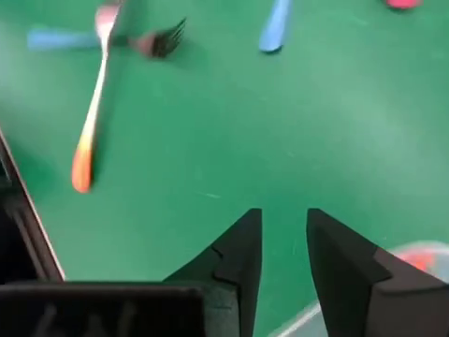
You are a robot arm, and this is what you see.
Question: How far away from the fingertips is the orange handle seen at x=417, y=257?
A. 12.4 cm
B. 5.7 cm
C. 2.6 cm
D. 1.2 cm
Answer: A

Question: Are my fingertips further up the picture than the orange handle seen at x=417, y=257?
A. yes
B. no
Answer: A

